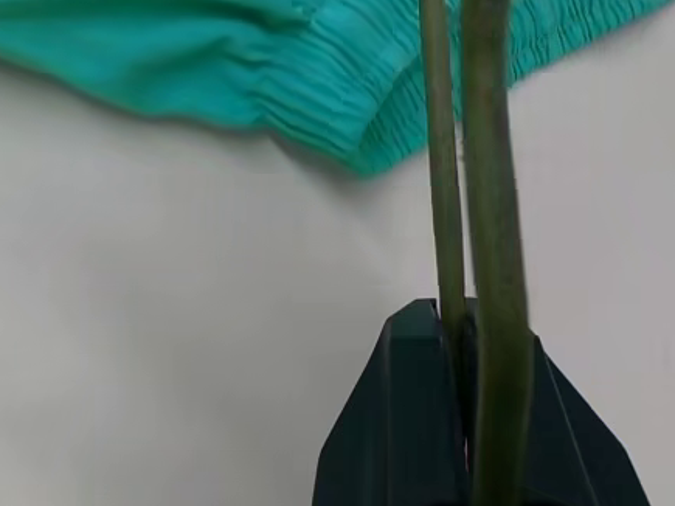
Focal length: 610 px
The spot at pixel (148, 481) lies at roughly 4.7 in from the camera.
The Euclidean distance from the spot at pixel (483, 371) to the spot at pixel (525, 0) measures 5.4 in.
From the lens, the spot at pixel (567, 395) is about 2.7 in away.
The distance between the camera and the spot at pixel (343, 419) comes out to 2.7 in.
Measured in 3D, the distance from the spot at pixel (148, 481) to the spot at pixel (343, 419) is 2.7 in.
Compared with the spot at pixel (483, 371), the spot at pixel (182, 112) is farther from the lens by 2.7 in.
